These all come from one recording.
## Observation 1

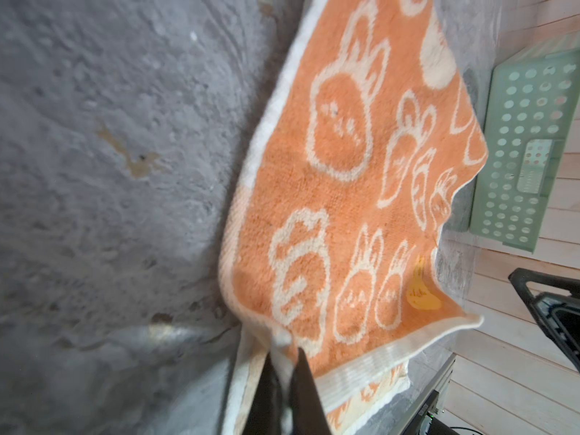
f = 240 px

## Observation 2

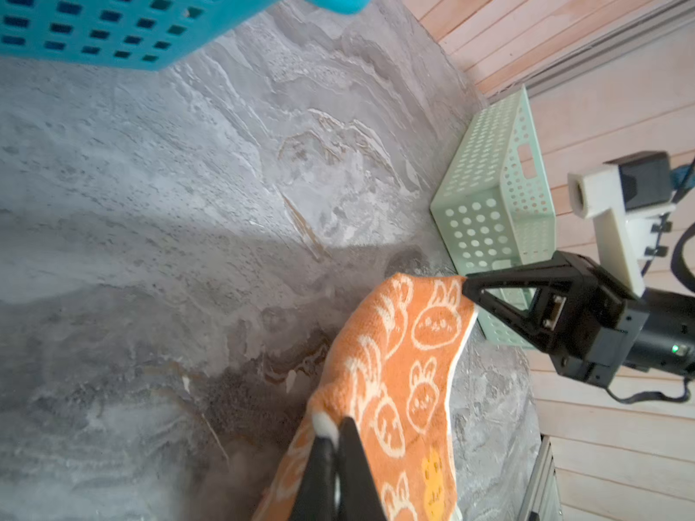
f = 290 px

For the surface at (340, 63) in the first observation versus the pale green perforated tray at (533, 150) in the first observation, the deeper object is the pale green perforated tray at (533, 150) in the first observation.
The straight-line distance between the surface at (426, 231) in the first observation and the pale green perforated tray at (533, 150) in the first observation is 23.3 cm.
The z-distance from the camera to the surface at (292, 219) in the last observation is 19.8 cm.
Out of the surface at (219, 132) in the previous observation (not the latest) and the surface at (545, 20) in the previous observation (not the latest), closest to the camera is the surface at (219, 132) in the previous observation (not the latest).
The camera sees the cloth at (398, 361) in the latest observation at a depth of 22.8 cm.
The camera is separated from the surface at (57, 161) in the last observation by 11.3 cm.
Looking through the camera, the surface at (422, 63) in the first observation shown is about 13.4 cm away.
